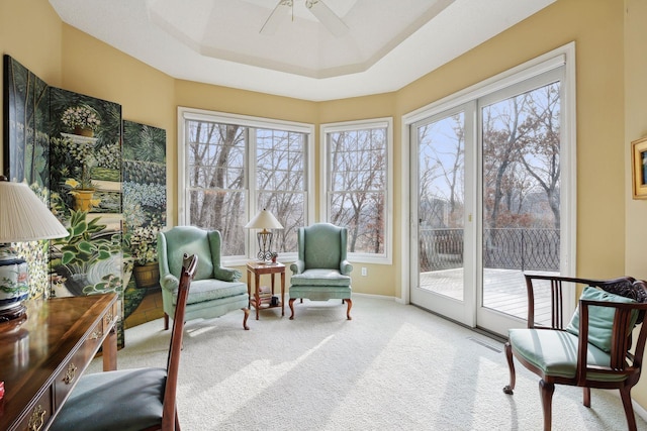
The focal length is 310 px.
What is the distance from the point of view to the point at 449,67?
337cm

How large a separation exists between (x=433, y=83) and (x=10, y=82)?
368cm

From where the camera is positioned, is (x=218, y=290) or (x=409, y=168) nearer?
(x=218, y=290)

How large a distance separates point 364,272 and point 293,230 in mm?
1173

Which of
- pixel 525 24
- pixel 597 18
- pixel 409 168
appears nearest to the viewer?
pixel 597 18

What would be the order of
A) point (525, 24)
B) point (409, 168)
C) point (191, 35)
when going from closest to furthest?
point (525, 24) → point (191, 35) → point (409, 168)

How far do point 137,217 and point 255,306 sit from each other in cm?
159

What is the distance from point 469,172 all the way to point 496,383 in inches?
77.0

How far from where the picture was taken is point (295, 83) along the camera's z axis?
389cm

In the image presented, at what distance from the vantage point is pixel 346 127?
4.38m

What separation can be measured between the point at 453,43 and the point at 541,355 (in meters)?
2.78

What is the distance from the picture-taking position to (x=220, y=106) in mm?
3992

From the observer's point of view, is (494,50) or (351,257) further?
(351,257)

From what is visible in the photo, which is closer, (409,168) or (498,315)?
(498,315)

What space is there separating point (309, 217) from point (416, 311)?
1904mm

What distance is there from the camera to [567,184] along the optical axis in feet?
7.66

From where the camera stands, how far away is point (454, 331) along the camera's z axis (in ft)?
10.2

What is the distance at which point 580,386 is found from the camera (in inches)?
60.1

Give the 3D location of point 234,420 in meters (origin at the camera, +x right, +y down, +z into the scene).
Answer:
(-0.52, 1.19, 1.79)

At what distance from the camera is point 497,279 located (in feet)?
9.87

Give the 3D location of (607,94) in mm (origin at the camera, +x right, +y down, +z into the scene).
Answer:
(1918, -821, 2092)

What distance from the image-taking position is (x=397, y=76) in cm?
370

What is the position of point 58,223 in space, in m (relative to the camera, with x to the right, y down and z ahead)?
(-1.20, 0.04, 1.40)
